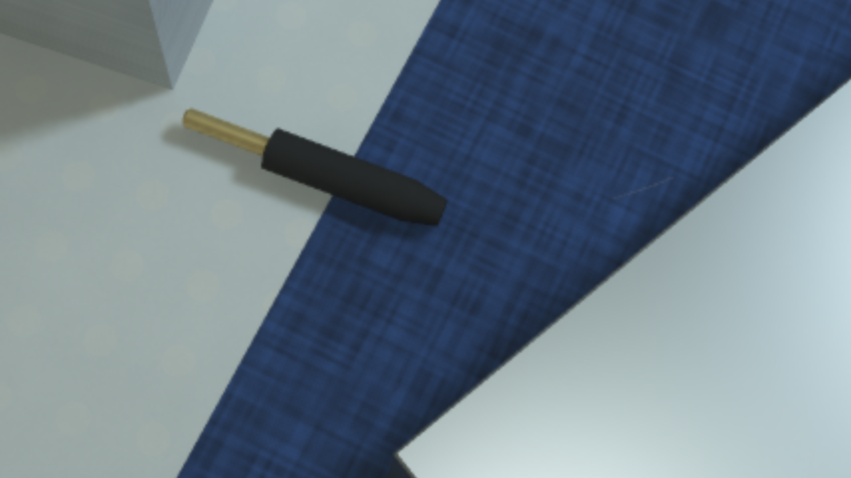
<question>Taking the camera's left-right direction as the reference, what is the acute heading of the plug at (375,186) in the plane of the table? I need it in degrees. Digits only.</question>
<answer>21</answer>
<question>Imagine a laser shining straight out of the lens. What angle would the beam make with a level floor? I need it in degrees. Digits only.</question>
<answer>72</answer>
